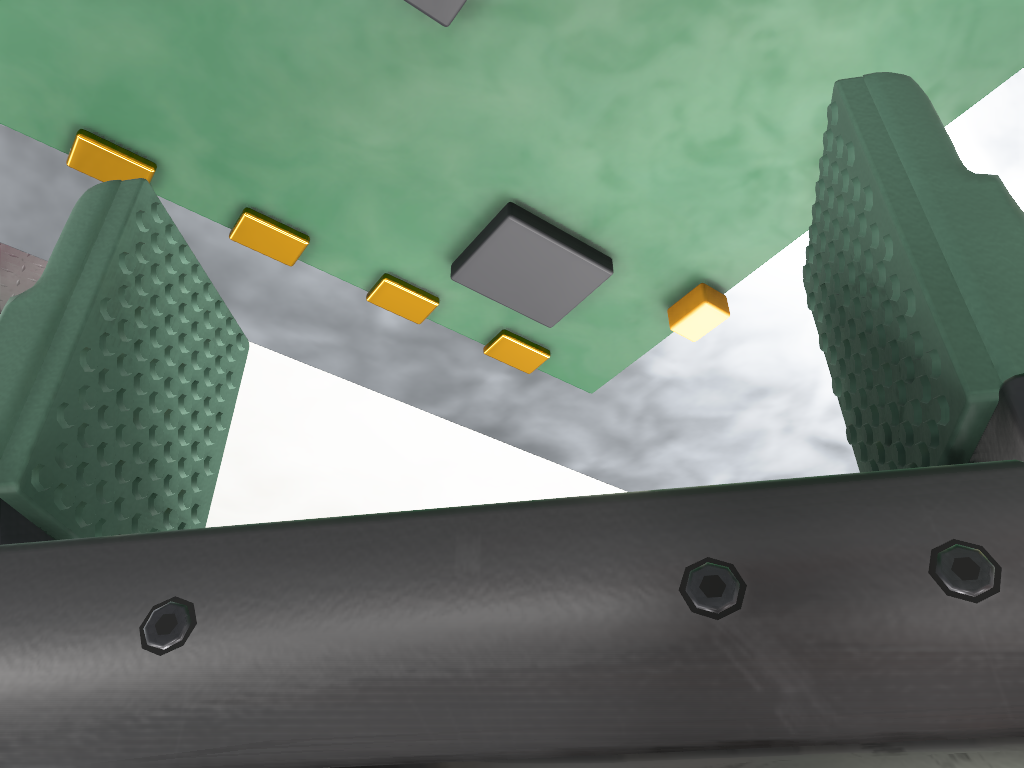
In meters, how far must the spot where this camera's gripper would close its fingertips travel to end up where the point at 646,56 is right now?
0.25

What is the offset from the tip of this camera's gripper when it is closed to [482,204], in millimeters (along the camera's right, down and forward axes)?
(-12, -64, 280)

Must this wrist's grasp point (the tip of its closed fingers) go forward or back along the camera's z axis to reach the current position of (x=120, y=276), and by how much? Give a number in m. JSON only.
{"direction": "back", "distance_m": 0.018}

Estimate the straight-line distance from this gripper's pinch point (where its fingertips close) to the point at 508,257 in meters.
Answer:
0.29

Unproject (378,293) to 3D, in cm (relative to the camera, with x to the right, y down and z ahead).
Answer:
(-7.2, -4.9, 45.0)

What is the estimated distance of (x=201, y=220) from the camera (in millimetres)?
441

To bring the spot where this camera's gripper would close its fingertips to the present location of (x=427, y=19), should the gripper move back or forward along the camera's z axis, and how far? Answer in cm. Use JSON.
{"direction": "forward", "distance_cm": 20.5}

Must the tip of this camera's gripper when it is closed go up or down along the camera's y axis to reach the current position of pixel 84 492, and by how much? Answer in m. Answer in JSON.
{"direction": "down", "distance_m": 0.036}

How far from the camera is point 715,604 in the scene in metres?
0.06

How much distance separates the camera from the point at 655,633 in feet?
0.20

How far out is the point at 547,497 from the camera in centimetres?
235.9

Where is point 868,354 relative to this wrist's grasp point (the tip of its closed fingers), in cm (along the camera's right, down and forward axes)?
(4.6, 2.0, -2.6)

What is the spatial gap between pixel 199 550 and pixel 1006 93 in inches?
16.74

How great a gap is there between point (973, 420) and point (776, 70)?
312 millimetres

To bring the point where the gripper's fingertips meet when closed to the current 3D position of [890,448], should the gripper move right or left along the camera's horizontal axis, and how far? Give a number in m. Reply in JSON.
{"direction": "right", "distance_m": 0.048}

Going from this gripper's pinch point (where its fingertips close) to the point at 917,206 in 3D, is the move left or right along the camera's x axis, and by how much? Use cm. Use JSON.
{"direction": "right", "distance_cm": 4.7}

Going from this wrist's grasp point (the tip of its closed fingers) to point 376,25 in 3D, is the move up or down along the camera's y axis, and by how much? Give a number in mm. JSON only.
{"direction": "up", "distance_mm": 120}

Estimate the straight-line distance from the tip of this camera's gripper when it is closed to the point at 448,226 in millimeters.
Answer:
298

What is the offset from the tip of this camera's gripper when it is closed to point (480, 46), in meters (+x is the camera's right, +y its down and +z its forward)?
(-0.010, -0.115, 0.215)
